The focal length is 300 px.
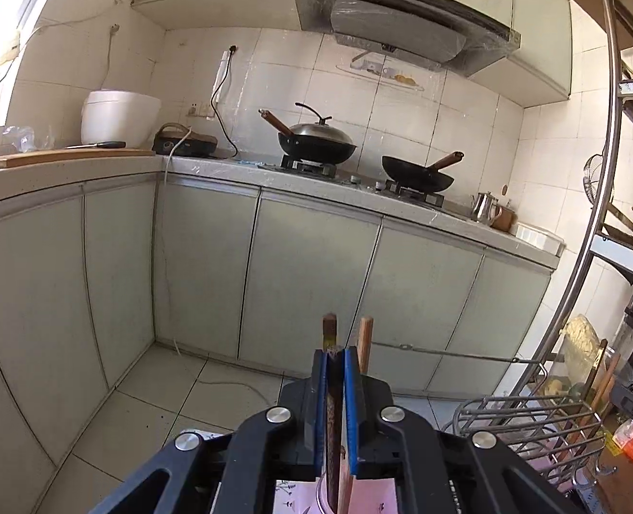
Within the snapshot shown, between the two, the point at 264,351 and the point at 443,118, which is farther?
the point at 443,118

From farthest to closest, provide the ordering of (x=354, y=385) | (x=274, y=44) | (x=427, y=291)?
1. (x=274, y=44)
2. (x=427, y=291)
3. (x=354, y=385)

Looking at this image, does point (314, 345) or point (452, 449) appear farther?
point (314, 345)

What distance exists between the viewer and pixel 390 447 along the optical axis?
0.219 feet

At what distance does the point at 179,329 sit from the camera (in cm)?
108.1

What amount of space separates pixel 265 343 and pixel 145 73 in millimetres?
1570

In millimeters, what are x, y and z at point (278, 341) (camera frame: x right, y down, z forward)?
(-145, 314, 1072)

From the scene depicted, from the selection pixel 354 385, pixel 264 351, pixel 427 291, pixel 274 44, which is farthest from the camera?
pixel 274 44

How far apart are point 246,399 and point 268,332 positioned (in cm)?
27.1

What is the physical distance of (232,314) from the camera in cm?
104.4

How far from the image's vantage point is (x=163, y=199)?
3.026 feet

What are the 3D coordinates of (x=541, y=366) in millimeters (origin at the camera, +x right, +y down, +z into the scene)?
(520, 245, 505)

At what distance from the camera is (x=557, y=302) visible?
879 mm

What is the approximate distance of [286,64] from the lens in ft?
4.181

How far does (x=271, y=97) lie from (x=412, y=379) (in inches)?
57.86

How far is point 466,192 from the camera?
4.636 ft

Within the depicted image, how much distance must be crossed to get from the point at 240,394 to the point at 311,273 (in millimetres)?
535

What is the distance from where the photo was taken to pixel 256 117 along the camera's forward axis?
1.361 meters

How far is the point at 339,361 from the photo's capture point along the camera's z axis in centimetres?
12.2

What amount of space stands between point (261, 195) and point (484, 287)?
85.2cm

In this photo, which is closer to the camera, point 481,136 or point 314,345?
point 314,345

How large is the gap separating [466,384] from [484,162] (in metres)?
1.143

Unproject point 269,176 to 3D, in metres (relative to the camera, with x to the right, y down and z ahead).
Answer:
(-0.146, -0.249, 0.891)
